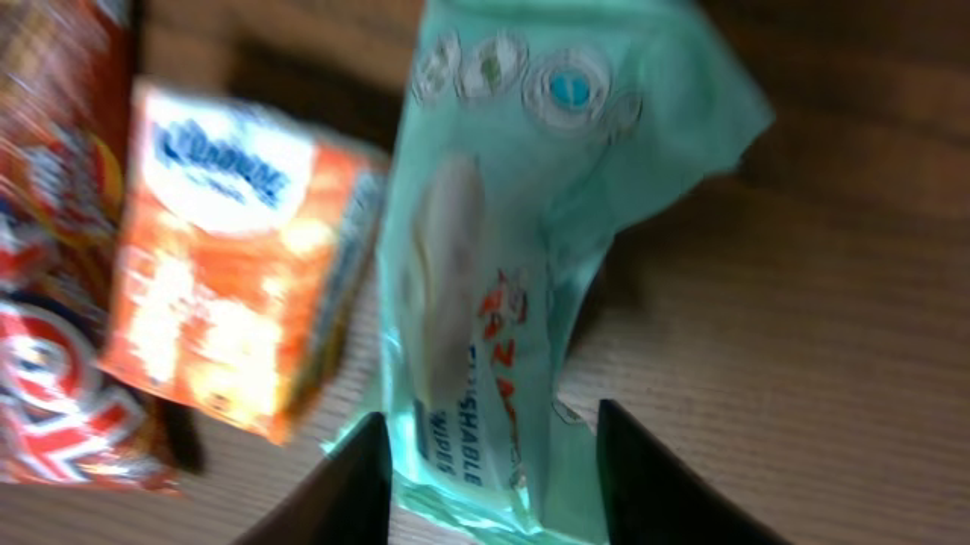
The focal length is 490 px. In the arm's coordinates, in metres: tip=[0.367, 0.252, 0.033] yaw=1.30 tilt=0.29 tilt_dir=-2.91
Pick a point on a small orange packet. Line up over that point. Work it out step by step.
Small orange packet: pixel (258, 191)
Going straight down, the gripper lands at: (479, 450)
Error right in the image: about -0.048 m
Error up in the image: about 0.050 m
Image right, in the arm's axes = (cos(yaw), sin(yaw)) = (cos(1.30), sin(1.30)) = (0.267, 0.964)
Image up, in the arm's axes = (-sin(yaw), cos(yaw)) = (-0.964, 0.267)
Move = error right * image right + error up * image up = -0.048 * (0.267, 0.964) + 0.050 * (-0.964, 0.267) = (-0.061, -0.033) m
Goal = tip + move = (0.367, 0.252) + (-0.061, -0.033) = (0.306, 0.219) m
Length of the move = sqrt((-0.061)^2 + (-0.033)^2) = 0.069 m
Lined up already (within 0.02 m)? 0.069 >= 0.02, so no
